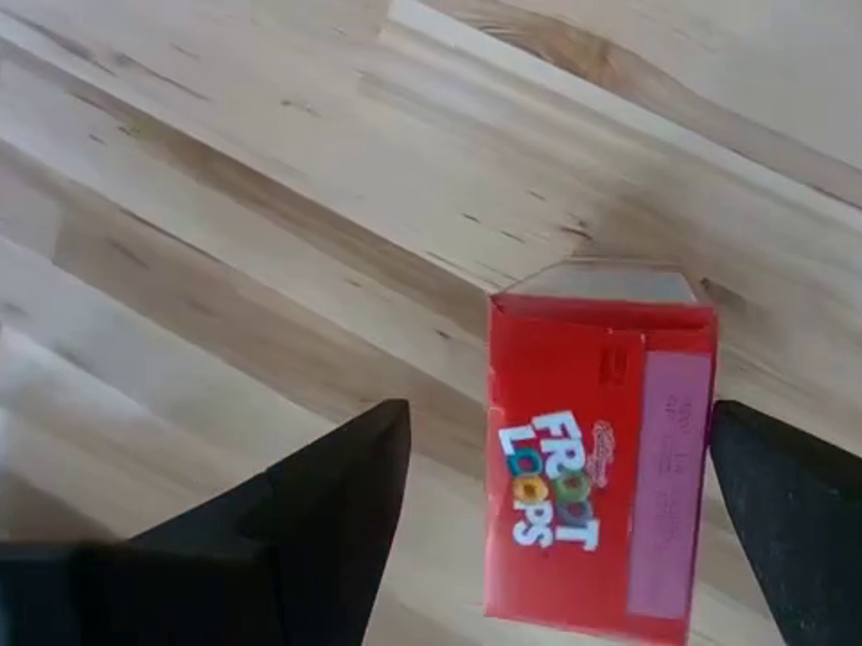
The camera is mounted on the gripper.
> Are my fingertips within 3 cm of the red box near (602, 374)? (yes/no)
yes
